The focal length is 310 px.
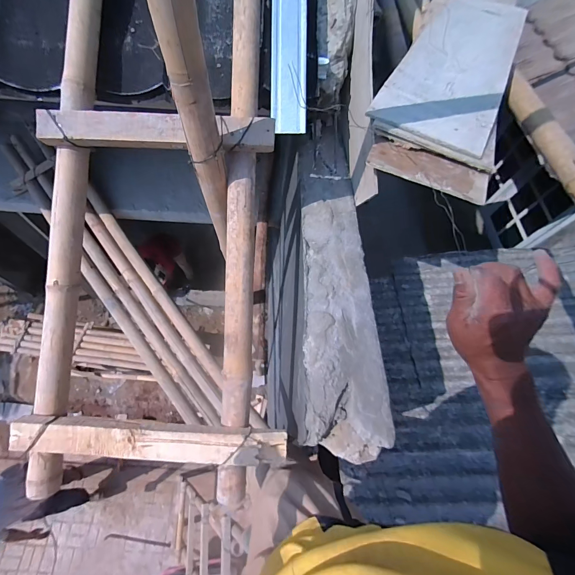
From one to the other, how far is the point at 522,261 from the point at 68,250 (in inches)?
62.07

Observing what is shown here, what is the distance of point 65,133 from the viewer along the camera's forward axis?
541mm

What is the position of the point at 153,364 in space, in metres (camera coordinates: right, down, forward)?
(-0.549, 0.309, 1.262)

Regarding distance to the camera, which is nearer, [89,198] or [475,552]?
[475,552]

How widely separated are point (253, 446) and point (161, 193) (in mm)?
1255

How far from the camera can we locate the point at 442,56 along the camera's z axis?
750mm

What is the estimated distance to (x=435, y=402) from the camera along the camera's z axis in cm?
118.5

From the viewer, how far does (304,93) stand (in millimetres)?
630

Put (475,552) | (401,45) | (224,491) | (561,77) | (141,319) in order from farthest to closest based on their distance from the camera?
1. (561,77)
2. (141,319)
3. (401,45)
4. (224,491)
5. (475,552)

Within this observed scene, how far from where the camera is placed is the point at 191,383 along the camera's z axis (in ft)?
4.27

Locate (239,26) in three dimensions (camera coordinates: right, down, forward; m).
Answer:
(-0.098, -0.522, 0.589)

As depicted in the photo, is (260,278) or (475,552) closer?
(475,552)

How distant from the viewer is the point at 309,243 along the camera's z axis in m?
0.74

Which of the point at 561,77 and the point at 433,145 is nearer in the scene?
the point at 433,145

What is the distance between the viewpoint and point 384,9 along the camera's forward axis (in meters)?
1.00

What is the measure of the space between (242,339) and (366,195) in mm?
431

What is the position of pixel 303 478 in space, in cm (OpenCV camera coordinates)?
(2.7, 38.0, 65.8)

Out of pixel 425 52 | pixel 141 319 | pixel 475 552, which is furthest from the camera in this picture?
pixel 141 319

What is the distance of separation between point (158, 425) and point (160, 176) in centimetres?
121.0

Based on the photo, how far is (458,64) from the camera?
739 millimetres

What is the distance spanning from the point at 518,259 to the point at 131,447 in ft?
4.98

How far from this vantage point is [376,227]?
1417mm

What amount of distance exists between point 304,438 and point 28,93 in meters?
0.93
